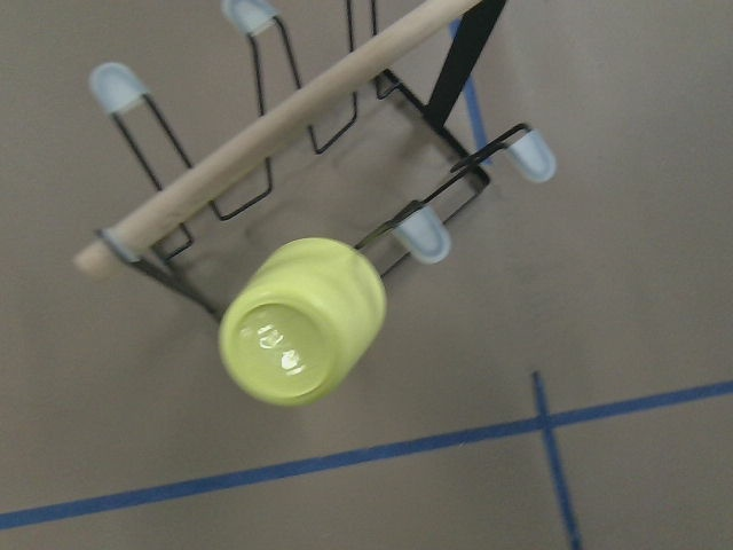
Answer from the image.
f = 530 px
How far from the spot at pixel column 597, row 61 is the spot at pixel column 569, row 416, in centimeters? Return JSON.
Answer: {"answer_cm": 29.8}
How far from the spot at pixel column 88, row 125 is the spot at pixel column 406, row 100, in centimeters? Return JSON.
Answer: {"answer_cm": 24.2}
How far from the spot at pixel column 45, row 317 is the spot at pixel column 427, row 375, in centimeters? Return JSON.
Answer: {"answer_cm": 27.3}
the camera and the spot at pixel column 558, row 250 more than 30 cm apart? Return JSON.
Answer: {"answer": true}
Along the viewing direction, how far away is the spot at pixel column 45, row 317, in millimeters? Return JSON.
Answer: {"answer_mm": 370}
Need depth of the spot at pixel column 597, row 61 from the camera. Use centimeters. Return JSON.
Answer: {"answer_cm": 45.6}
